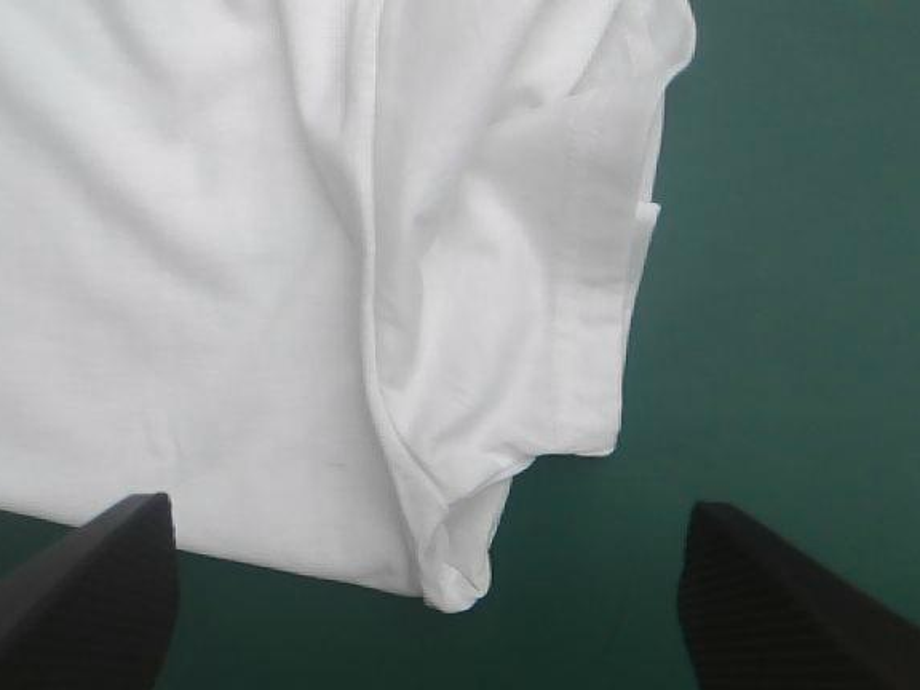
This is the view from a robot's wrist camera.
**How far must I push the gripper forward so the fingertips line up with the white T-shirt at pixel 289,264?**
15.1 centimeters

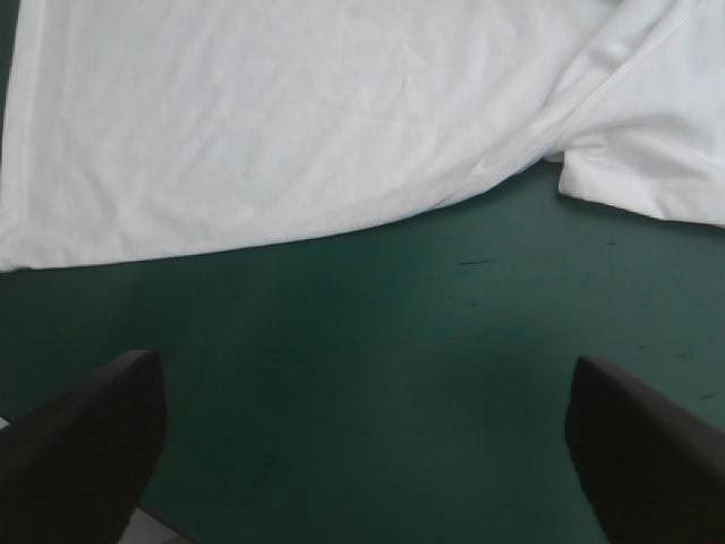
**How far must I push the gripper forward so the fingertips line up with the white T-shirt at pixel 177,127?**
31.3 centimeters

